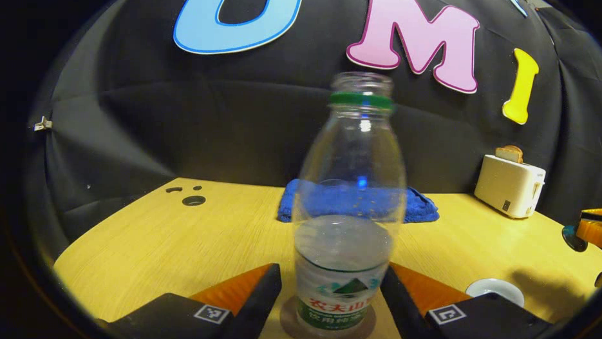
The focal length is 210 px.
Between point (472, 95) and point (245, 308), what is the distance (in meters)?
0.575

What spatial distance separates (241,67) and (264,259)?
37.1 cm

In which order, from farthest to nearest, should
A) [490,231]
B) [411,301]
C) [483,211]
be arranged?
[483,211] > [490,231] > [411,301]

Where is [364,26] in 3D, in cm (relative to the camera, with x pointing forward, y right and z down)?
(29.2, 10.7, -31.1)

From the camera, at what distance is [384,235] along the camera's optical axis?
91 millimetres

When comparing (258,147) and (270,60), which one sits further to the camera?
(258,147)

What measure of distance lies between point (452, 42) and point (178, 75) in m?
0.605

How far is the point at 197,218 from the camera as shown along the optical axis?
0.330 metres

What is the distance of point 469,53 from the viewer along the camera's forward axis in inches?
11.13

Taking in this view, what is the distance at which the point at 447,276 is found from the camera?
0.190 metres

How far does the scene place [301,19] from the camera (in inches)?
11.49

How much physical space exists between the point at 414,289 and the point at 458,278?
18.3 cm

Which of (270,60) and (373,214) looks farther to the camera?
(270,60)

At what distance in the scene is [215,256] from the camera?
0.791ft

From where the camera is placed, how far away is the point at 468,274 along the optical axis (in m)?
0.179

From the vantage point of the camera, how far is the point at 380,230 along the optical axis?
9.0 cm

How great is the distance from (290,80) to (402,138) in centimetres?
26.8

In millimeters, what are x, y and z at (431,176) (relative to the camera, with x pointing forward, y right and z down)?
(451, 323, 19)

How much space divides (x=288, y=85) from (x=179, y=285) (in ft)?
1.302

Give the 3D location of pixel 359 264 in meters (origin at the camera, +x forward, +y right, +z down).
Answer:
(0.090, 0.027, 0.053)

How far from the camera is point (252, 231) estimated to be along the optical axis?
0.315m

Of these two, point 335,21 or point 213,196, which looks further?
point 213,196

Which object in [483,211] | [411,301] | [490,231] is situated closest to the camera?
[411,301]
